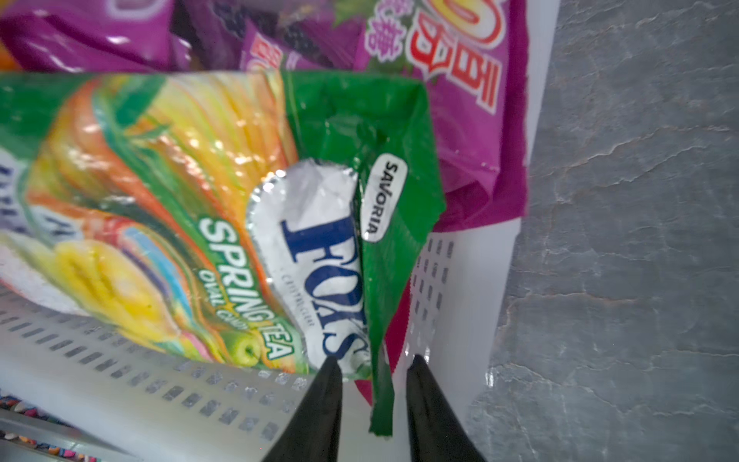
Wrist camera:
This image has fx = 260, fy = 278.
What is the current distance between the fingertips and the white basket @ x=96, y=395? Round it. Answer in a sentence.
From the end effector fingertips to the white basket @ x=96, y=395 it is 14 centimetres.

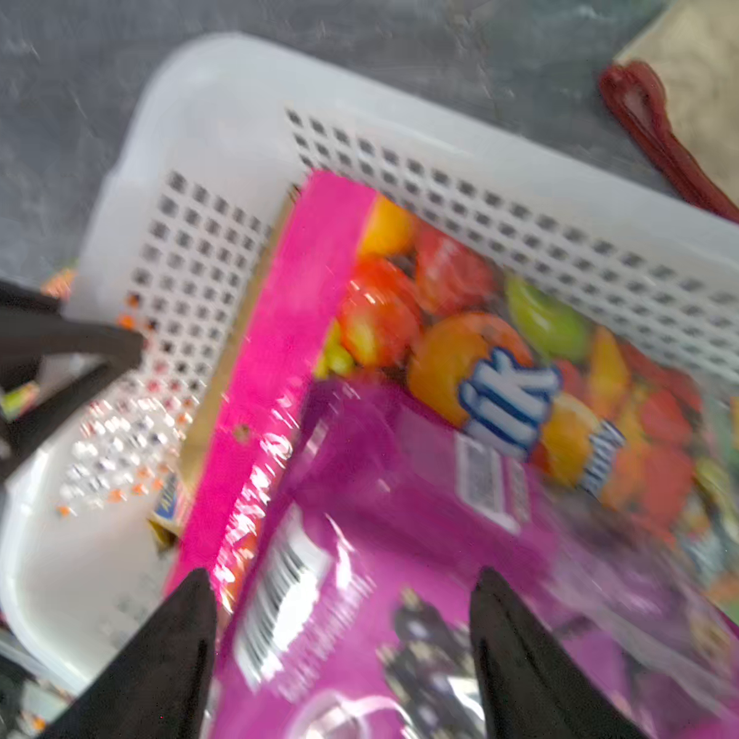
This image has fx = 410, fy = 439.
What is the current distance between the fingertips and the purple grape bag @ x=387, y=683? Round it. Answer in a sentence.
From the end effector fingertips to the purple grape bag @ x=387, y=683 it is 5 centimetres.

